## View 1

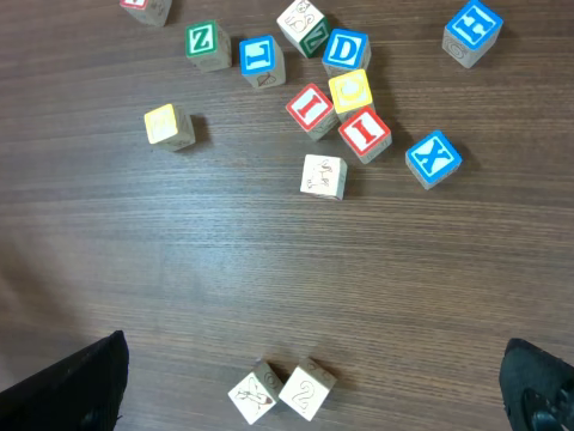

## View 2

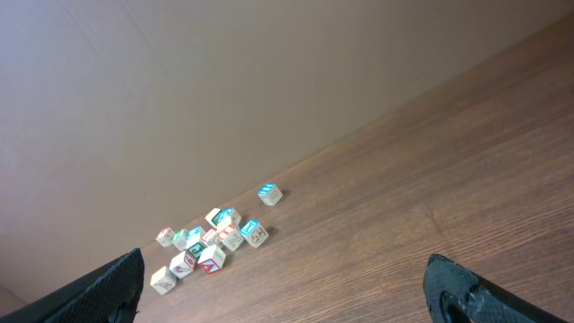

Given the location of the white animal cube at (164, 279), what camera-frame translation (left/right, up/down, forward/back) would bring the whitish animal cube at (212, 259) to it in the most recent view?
left: 9.4 centimetres, down: 4.9 centimetres, forward: 4.1 centimetres
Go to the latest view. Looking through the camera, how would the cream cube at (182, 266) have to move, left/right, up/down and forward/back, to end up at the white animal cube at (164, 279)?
left: 2.9 centimetres, down: 2.1 centimetres, back: 0.7 centimetres
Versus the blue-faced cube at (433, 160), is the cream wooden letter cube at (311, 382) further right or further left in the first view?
left
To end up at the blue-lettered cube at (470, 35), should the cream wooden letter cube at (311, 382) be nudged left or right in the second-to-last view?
right
